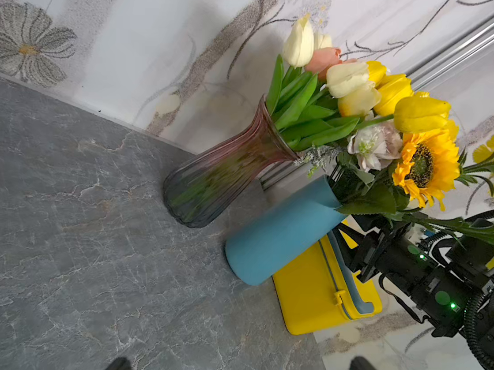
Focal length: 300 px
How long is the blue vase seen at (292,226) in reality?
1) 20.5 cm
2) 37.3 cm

1) 20.5 cm

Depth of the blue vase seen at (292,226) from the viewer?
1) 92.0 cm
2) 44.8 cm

2) 44.8 cm

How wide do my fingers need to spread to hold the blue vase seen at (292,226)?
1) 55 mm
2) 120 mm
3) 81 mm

3) 81 mm

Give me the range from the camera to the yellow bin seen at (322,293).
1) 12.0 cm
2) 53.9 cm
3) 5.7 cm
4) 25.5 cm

2) 53.9 cm

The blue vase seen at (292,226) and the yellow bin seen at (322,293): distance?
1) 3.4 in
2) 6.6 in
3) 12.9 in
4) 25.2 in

2) 6.6 in

